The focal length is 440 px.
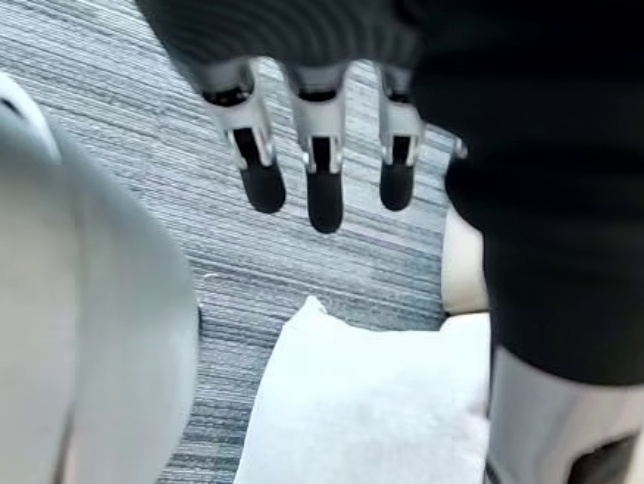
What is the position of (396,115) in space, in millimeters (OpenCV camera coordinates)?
(25, -41, 148)

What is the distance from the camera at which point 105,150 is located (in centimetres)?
54.1

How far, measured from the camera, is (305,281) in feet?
1.89

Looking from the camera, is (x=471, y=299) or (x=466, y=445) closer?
(x=466, y=445)

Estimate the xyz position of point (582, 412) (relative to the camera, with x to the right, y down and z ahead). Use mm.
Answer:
(40, 26, 61)

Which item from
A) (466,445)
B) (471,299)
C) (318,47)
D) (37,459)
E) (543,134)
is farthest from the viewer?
(471,299)

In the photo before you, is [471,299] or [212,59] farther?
[471,299]

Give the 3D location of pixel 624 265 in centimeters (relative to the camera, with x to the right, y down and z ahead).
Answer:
(3.7, 0.3, 5.0)

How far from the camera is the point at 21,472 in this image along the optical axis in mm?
104

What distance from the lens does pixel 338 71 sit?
12.6 cm

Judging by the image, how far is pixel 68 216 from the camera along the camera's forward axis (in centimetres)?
12.3

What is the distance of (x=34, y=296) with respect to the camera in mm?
110

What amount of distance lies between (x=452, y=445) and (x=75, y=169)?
9.77 inches

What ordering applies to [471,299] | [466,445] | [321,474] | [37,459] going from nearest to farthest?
1. [37,459]
2. [466,445]
3. [321,474]
4. [471,299]

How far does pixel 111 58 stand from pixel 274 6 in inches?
22.88

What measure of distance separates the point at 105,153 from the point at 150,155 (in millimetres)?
46

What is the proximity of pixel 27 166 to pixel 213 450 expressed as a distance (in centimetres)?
46.0

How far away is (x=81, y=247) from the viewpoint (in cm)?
12.5

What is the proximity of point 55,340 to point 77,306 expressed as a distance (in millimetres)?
10

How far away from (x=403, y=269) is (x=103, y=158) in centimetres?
38.8

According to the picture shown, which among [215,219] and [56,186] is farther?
[215,219]

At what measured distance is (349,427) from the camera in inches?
12.98

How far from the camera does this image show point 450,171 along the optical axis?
6.5 cm
